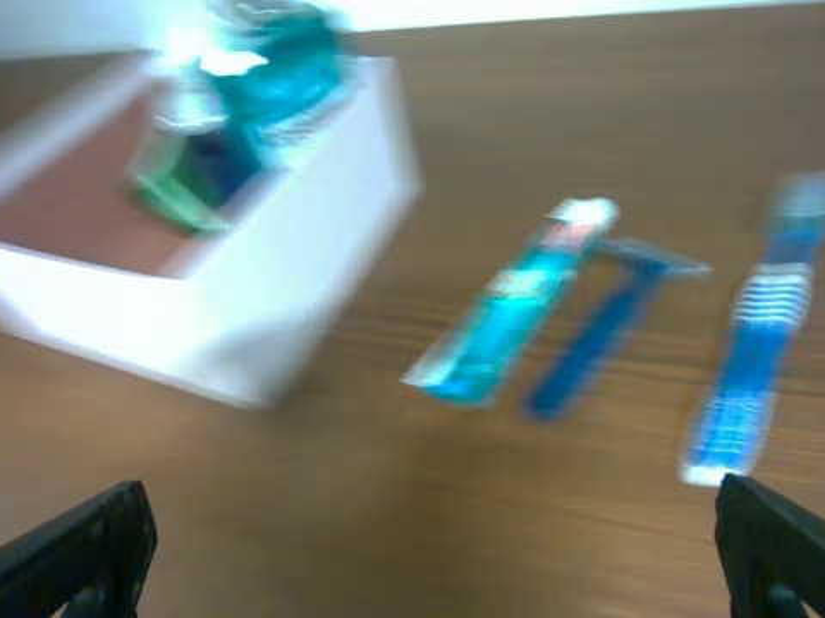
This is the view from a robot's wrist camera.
Left or right of the gripper: the teal toothpaste tube at (463, 368)? Return JSON.
Answer:
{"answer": "right"}
Would the teal toothpaste tube at (463, 368) remain out ahead of the end effector after it moves 30 centimeters forward? Return JSON.
Answer:
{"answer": false}
